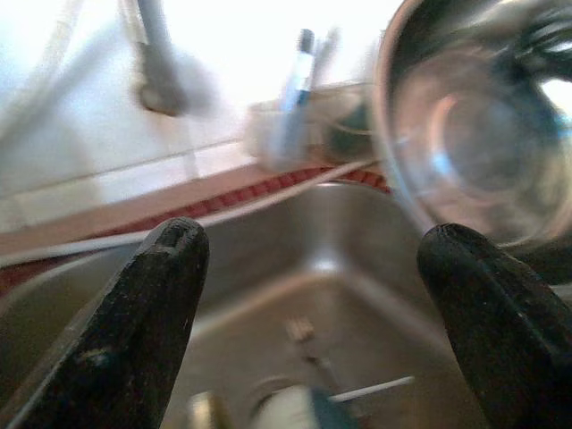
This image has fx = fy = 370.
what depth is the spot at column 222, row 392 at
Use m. 0.362 meters
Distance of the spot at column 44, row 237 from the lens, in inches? 13.6 inches
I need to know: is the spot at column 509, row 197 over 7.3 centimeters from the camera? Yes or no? yes
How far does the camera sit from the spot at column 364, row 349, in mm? 400 millimeters
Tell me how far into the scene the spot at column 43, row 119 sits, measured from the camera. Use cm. 34.1 centimeters
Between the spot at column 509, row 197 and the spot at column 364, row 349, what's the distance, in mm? 274 millimeters
